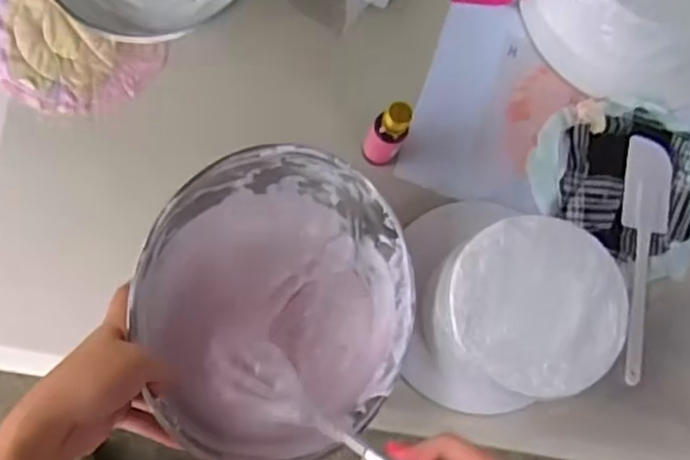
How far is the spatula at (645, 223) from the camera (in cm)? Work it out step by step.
Opposite edges: (650, 140), (631, 385)
Physical size ≈ 23.4 cm
Size in the image = sqrt((650 - 631)^2 + (385 - 140)^2) = 246 px
Focal length ≈ 670 px
Distance from the camera = focal length * physical size / size in the image = 670 * 23.4 / 246 = 63.7 cm
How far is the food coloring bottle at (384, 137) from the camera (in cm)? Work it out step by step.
Opposite edges: (404, 102), (371, 164)
Physical size ≈ 6.2 cm
Size in the image = sqrt((404 - 371)^2 + (164 - 102)^2) = 70 px
Distance from the camera = focal length * physical size / size in the image = 670 * 6.2 / 70 = 59.3 cm
